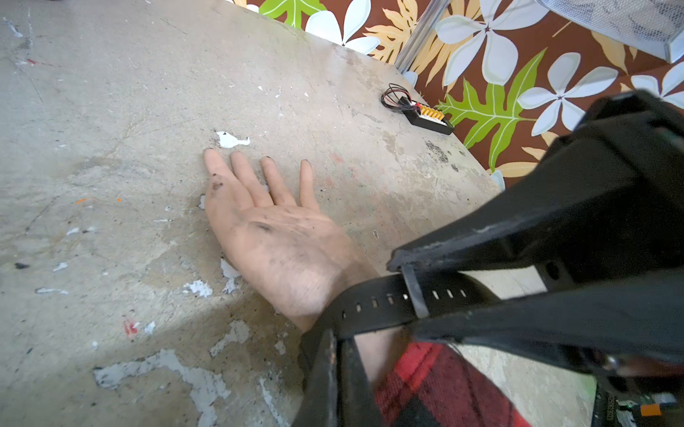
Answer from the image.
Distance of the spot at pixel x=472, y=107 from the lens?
around 633 mm

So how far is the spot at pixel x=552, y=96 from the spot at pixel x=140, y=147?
around 709 mm

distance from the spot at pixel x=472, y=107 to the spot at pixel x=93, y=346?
around 765 mm

